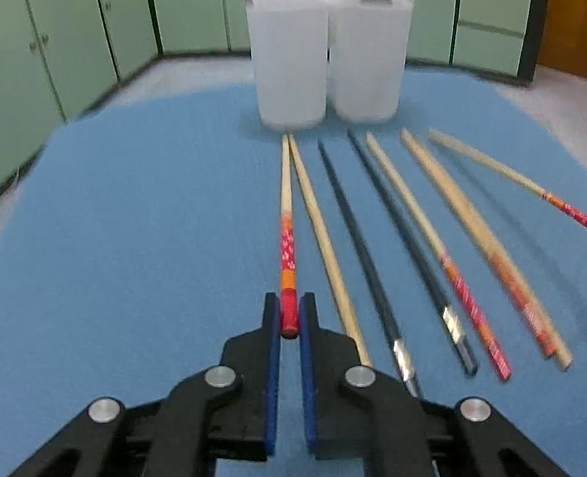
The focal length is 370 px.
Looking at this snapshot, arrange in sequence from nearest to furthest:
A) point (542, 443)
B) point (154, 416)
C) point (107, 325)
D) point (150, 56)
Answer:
point (154, 416)
point (542, 443)
point (107, 325)
point (150, 56)

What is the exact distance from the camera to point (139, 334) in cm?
20.4

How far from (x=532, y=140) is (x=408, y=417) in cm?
38.8

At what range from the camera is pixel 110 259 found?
0.246 m

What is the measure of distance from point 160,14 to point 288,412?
2272 mm

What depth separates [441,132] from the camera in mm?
342

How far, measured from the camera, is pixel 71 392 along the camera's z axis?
0.175 meters

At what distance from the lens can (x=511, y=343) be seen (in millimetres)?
186

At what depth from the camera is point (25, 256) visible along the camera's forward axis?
0.817 feet

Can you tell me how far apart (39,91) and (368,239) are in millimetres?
1554

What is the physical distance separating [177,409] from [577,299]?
25.5cm

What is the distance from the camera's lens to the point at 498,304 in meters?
0.205

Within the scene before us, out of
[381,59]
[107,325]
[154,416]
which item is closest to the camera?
[154,416]

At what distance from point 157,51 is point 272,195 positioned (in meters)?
2.146

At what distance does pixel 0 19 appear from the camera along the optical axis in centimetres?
87.0

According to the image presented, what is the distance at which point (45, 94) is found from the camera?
121.3 centimetres

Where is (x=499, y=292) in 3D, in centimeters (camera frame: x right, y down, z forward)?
(13.2, 3.6, 21.1)

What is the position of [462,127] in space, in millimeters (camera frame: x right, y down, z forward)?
(178, -114, 350)

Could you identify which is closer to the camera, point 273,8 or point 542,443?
point 542,443

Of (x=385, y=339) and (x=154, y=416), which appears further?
(x=385, y=339)

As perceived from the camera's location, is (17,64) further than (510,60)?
No

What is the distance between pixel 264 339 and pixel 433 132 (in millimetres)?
312

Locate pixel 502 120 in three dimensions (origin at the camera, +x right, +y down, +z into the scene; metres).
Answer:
(0.239, -0.131, 0.362)
